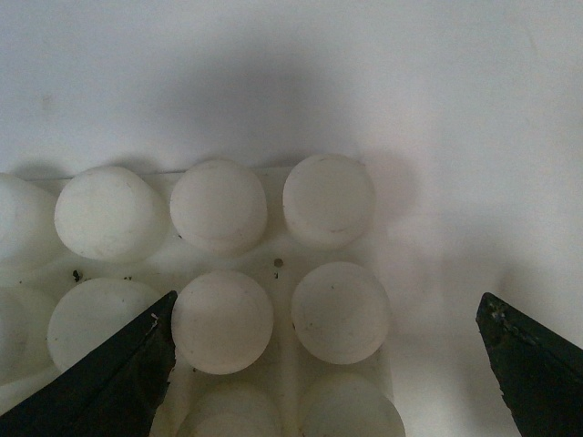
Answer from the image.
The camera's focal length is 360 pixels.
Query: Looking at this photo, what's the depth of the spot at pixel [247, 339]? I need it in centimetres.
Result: Estimated at 8.8 centimetres.
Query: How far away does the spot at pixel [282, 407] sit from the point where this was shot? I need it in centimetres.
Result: 10.2 centimetres.
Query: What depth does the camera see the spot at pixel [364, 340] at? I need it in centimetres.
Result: It's about 8.9 centimetres away.
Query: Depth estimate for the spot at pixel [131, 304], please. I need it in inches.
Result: About 3.7 inches.
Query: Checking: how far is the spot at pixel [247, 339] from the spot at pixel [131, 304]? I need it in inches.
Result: 1.3 inches or so.
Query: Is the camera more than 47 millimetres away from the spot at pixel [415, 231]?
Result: yes
